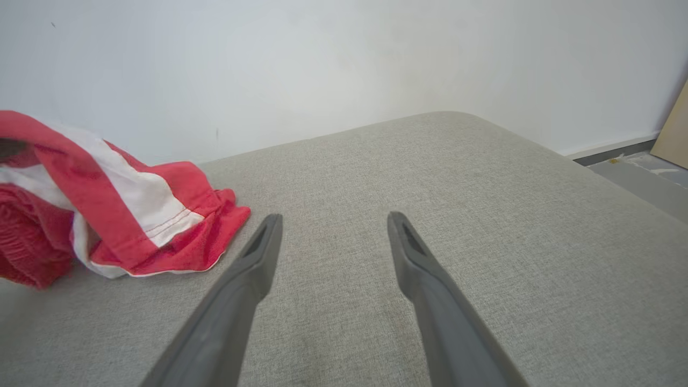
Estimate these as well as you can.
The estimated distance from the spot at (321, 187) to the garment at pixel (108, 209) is 18.2cm.
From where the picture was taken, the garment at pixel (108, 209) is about 18.6cm away.
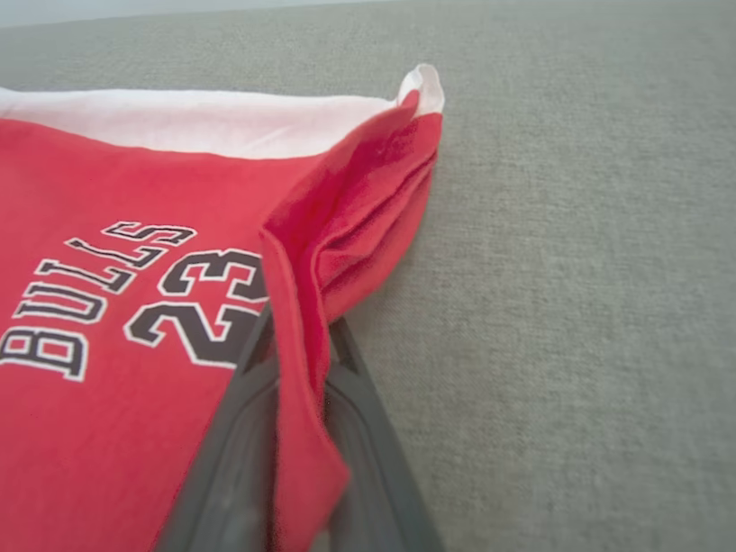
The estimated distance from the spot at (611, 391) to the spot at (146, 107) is 18.1cm.
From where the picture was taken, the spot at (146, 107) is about 16.4cm away.
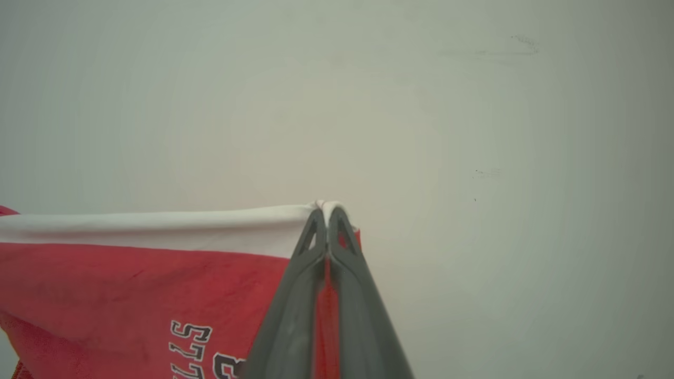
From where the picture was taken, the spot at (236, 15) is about 20.7cm away.
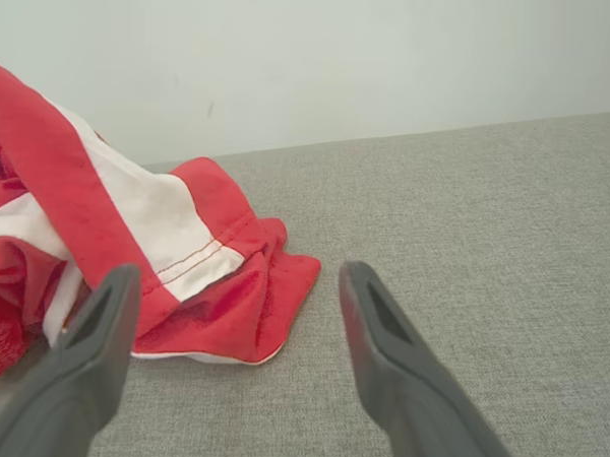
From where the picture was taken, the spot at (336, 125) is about 60.6cm away.
